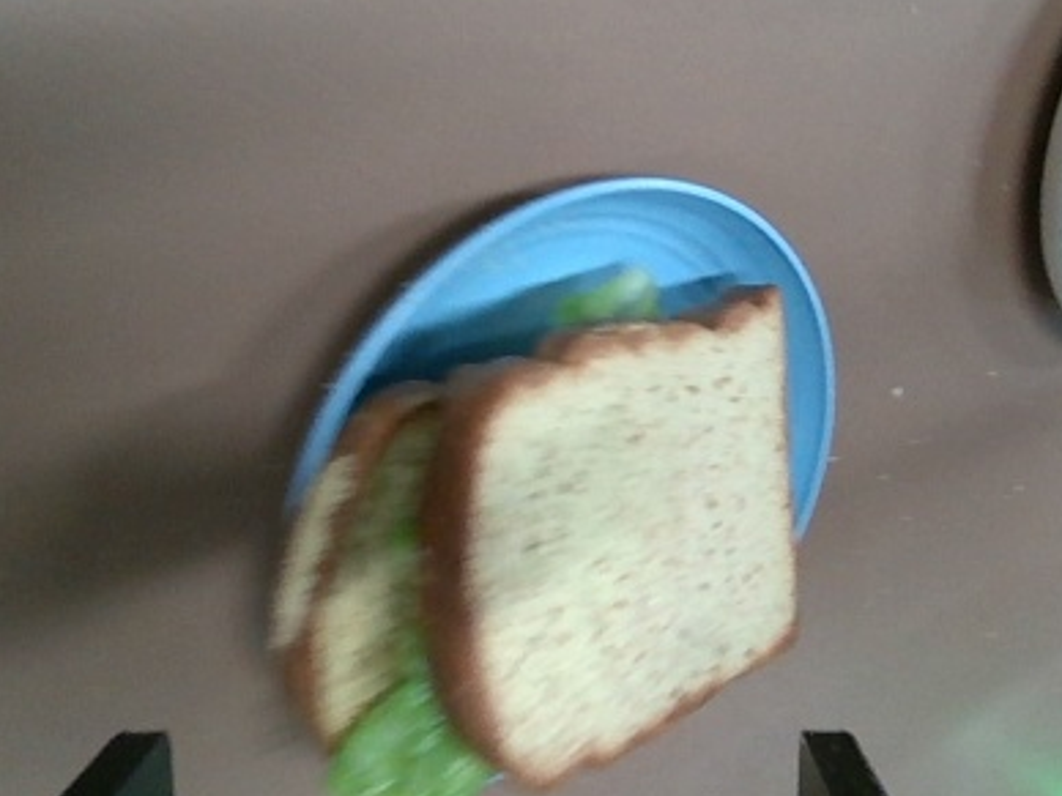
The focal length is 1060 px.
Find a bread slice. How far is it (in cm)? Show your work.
Location: (606, 521)
Endpoints: (597, 328), (616, 757)
Size in the image = √((616 - 597)² + (757 - 328)²) = 429 px
Actual size ≈ 11.7 cm
Depth = focal length × actual size / size in the image = 1060 × 11.7 / 429 = 28.9 cm
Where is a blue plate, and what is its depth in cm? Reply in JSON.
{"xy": [483, 302], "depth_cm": 30.3}
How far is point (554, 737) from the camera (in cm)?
27.3
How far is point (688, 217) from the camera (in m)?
0.333
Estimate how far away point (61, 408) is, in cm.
25.3
